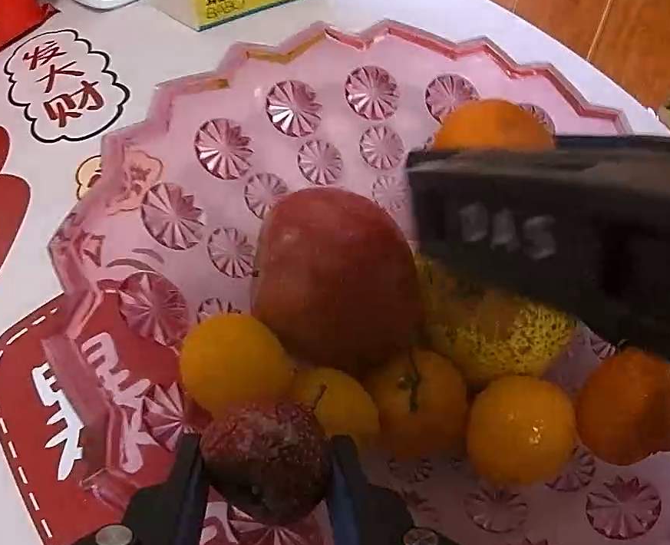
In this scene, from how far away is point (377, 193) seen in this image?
235mm

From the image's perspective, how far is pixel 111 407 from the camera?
0.372 feet

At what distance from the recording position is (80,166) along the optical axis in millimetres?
256

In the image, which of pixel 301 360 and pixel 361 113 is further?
pixel 361 113

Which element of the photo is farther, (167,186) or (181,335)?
(167,186)

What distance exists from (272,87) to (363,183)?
0.214 ft

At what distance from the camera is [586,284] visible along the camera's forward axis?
5.7cm

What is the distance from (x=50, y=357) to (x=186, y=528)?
0.07m

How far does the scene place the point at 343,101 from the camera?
231 mm

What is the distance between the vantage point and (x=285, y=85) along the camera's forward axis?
0.22 metres

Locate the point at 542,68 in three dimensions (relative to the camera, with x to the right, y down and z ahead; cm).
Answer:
(11.5, -11.1, 22.2)

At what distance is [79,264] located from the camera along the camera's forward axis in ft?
0.45

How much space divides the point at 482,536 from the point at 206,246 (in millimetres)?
150

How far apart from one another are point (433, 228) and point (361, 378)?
0.282 feet

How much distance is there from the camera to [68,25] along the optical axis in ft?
1.22

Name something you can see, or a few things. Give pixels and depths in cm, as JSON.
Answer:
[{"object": "heaped apple", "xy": [338, 287], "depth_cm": 14.6}, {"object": "dark passion fruit", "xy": [265, 457], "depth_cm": 9.6}]

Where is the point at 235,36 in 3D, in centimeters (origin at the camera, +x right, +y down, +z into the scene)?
(-7.2, -19.3, 34.3)

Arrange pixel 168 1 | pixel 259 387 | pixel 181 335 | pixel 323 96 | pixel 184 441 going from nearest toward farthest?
pixel 184 441
pixel 259 387
pixel 181 335
pixel 323 96
pixel 168 1
